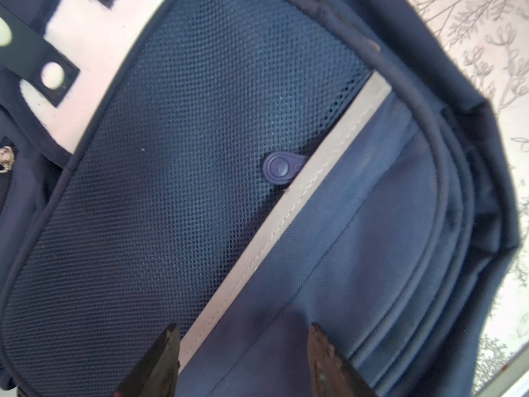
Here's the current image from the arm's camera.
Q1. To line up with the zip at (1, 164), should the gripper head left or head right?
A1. left

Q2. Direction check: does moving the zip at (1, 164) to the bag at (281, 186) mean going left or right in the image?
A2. right

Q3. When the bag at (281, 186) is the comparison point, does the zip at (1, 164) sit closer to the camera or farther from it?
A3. farther

